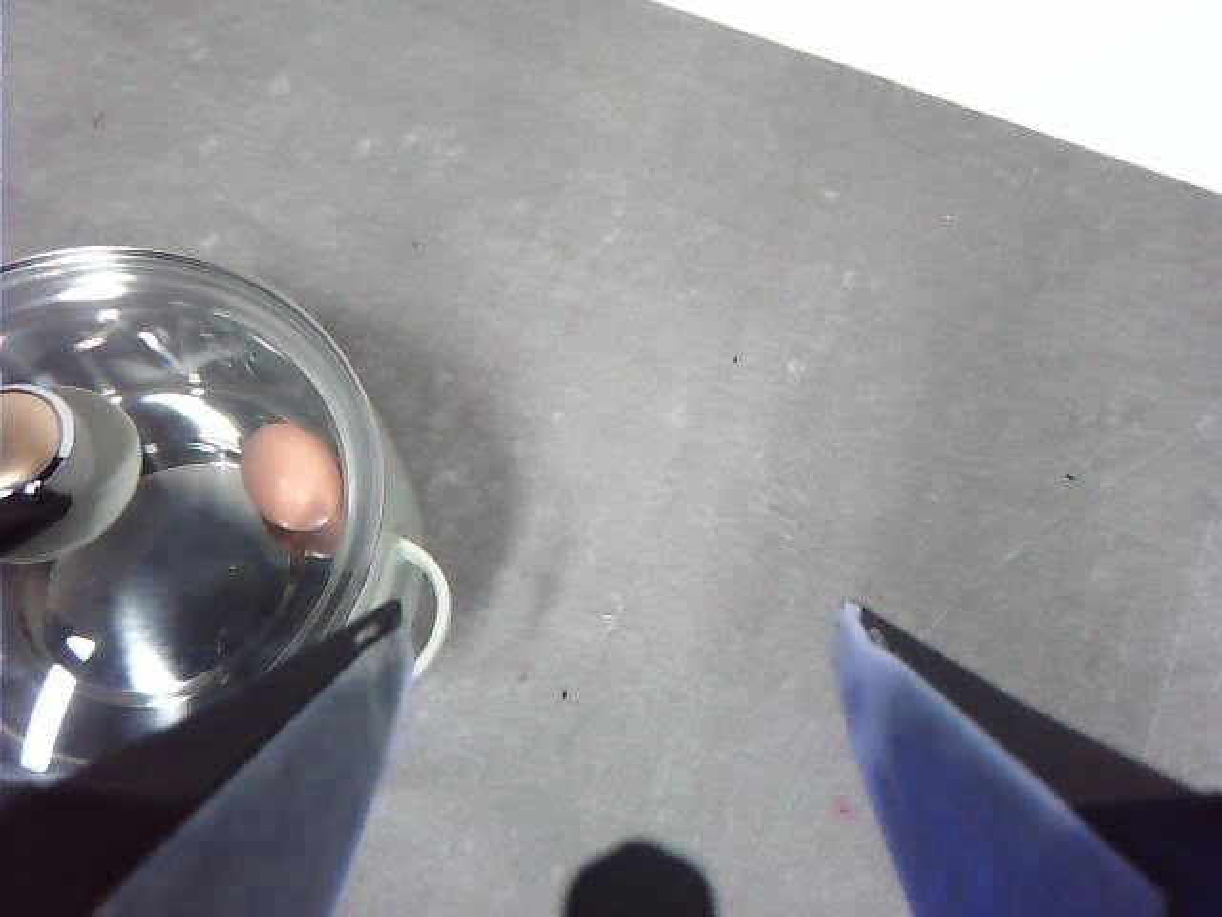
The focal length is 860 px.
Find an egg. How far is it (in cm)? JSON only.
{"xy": [291, 469], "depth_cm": 41.3}
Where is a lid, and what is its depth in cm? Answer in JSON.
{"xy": [193, 453], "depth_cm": 46.1}
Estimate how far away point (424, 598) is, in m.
0.436
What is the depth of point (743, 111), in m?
0.647
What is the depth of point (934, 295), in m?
0.597
